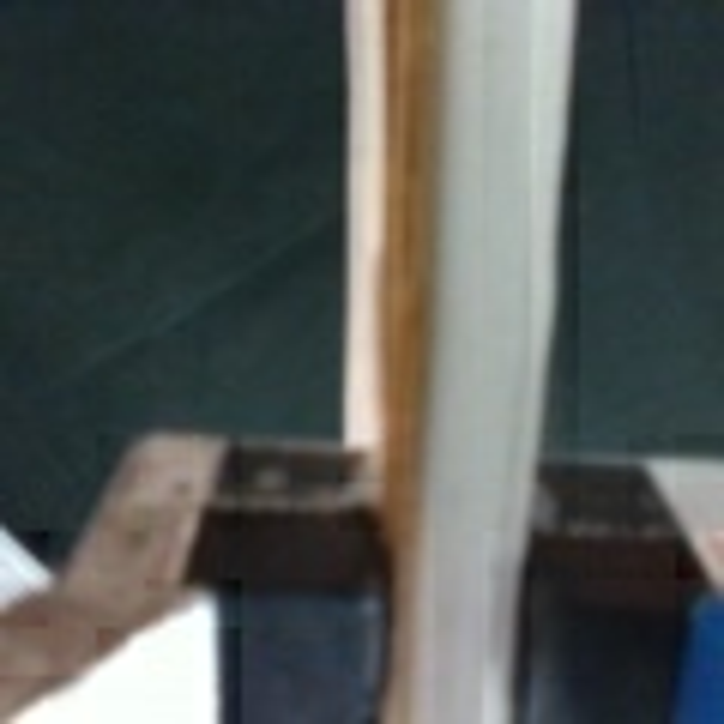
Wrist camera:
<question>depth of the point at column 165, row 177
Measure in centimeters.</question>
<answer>Roughly 51 cm from the viewpoint.</answer>
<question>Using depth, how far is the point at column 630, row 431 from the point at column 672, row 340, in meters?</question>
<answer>Estimated: 0.06 m.</answer>
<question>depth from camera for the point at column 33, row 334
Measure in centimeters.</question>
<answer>The depth is 58 cm.</answer>
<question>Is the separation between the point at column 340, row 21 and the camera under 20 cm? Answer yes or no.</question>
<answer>no</answer>
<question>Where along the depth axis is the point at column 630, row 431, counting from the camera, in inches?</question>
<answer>21 in from the camera.</answer>
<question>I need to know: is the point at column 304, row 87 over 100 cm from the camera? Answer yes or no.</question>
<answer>no</answer>
